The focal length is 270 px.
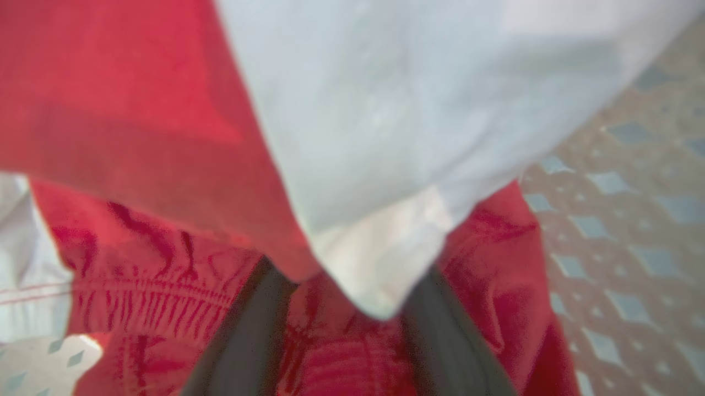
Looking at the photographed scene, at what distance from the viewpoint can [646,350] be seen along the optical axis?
7.9 cm
